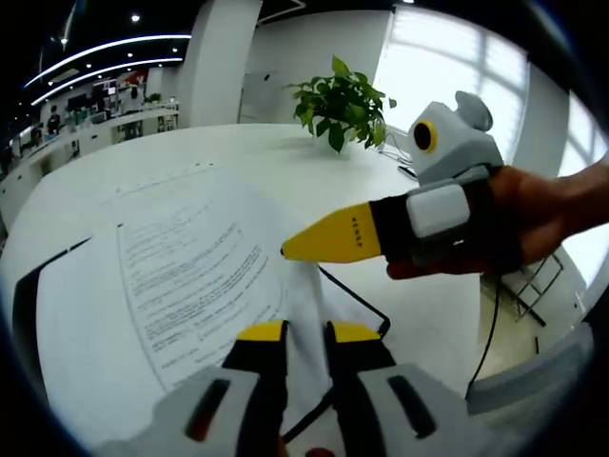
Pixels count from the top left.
Guess how far pixel (164,347) is from the lens. Around 10.5 cm.
Has pixel (465,201) got more than 12 cm of space between it and the camera? No.
please estimate depth for pixel (147,181) The depth is 30.9 cm.
So is pixel (334,329) further from the camera than 20 cm, would you say? No.
Tell me if pixel (437,348) is beyond 8 cm from the camera. Yes.
